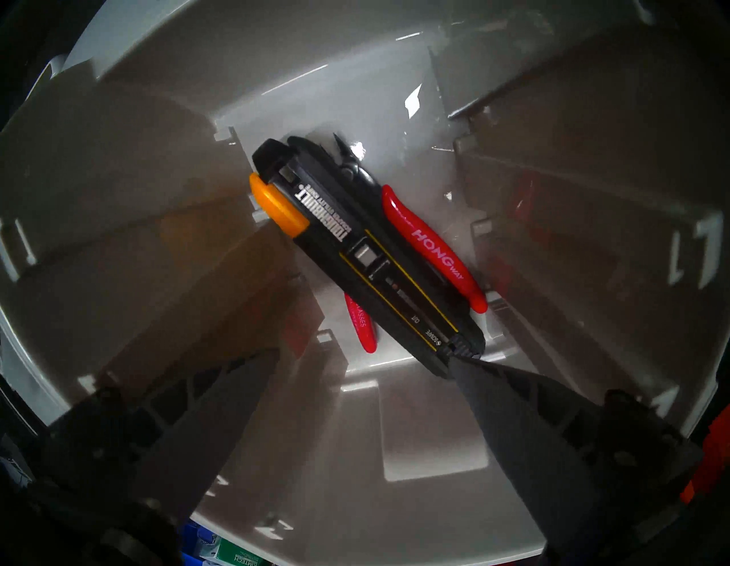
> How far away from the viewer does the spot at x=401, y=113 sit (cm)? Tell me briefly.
Looking through the camera, the spot at x=401, y=113 is about 12.6 cm away.
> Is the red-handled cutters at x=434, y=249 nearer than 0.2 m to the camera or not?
Yes.
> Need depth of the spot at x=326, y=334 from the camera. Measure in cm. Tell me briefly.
From the lens, the spot at x=326, y=334 is about 19.2 cm away.
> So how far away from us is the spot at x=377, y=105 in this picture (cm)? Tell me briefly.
The spot at x=377, y=105 is at a depth of 12.5 cm.
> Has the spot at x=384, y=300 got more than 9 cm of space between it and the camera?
Yes.
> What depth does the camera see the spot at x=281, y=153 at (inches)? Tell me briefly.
The range from the camera to the spot at x=281, y=153 is 4.7 in.
